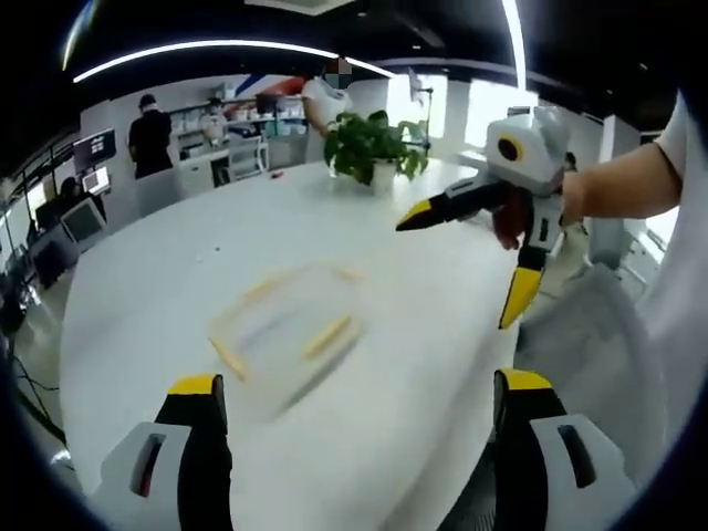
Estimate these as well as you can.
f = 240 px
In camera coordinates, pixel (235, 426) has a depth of 18.0 centimeters.
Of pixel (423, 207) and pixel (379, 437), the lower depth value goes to pixel (379, 437).
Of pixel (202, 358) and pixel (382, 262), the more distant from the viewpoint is pixel (382, 262).
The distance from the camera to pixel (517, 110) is 203.2 centimeters.
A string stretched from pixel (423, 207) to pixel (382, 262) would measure 21.3 centimeters.
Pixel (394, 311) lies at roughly 34.5 centimeters from the camera.
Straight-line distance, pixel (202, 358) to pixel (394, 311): 28.4 centimeters.
